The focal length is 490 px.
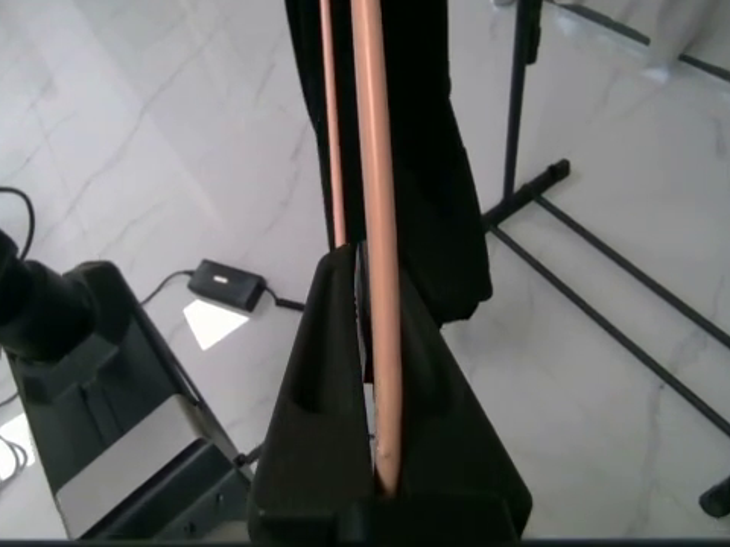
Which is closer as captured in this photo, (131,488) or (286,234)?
(131,488)

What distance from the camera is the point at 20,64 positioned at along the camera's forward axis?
2.267m

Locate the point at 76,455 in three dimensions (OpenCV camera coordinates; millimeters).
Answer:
(-263, 166, 424)

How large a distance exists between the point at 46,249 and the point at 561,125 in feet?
5.483

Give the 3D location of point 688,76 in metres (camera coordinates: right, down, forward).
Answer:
(0.879, -0.540, 1.436)

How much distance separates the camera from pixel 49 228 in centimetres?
162.9

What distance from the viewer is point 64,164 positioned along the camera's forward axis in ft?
5.870

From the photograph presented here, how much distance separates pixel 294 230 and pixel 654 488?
1.008 m

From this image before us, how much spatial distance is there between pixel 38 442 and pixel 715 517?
1077 millimetres

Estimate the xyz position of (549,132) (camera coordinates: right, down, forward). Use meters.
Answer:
(0.511, -0.393, 1.434)

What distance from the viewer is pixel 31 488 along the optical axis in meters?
1.147

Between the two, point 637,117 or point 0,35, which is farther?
point 0,35

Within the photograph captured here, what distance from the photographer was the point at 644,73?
147.1 cm

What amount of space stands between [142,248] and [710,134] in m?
1.599

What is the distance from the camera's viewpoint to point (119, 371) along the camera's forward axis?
45.4 cm

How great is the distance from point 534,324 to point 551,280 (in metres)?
0.118

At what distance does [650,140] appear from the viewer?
1356mm

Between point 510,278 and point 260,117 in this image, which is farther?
point 260,117

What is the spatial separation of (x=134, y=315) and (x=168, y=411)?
118 millimetres

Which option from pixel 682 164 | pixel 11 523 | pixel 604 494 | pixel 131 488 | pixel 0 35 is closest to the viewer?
pixel 131 488

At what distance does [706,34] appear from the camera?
54.64 inches

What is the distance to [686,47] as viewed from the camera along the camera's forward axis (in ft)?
4.727

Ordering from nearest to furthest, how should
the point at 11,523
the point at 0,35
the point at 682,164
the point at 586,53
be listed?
the point at 11,523 → the point at 682,164 → the point at 586,53 → the point at 0,35
